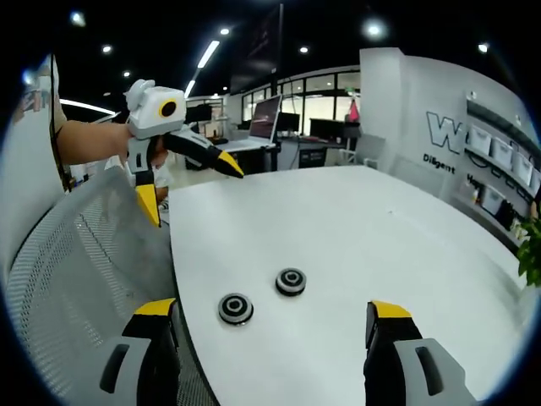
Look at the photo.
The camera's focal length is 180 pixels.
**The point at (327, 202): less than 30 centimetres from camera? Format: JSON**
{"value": false}

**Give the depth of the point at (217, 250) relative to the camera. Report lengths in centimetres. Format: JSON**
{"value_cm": 30.6}

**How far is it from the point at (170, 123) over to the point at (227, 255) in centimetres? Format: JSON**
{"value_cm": 23.1}

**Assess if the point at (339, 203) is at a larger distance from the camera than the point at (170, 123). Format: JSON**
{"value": true}

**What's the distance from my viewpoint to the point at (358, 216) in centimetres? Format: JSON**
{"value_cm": 44.6}

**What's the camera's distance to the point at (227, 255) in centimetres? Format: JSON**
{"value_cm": 29.8}

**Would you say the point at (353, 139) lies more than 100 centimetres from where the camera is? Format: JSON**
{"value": true}

